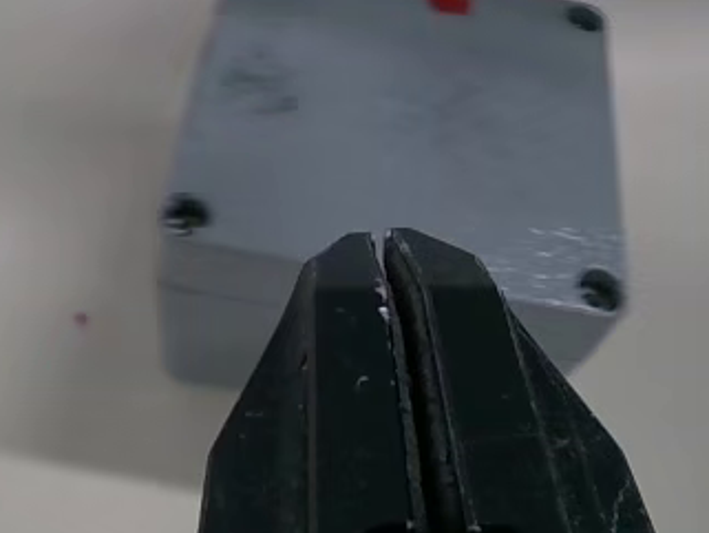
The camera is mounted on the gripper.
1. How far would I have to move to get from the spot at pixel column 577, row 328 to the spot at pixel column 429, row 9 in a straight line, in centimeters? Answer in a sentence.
The spot at pixel column 577, row 328 and the spot at pixel column 429, row 9 sit about 6.2 centimeters from each other.
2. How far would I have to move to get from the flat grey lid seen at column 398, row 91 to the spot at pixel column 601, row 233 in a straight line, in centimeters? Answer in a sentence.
The flat grey lid seen at column 398, row 91 and the spot at pixel column 601, row 233 sit about 3.9 centimeters from each other.
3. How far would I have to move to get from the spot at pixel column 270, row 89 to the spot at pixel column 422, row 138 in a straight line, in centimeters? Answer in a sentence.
The spot at pixel column 270, row 89 and the spot at pixel column 422, row 138 sit about 2.6 centimeters from each other.
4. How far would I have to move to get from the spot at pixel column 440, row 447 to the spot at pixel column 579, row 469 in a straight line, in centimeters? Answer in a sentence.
The spot at pixel column 440, row 447 and the spot at pixel column 579, row 469 sit about 1.0 centimeters from each other.
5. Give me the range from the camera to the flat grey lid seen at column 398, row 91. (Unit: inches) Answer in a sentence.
Looking through the camera, the flat grey lid seen at column 398, row 91 is about 5.6 inches away.
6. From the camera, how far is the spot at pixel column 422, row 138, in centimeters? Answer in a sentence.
The spot at pixel column 422, row 138 has a depth from the camera of 13.8 centimeters.
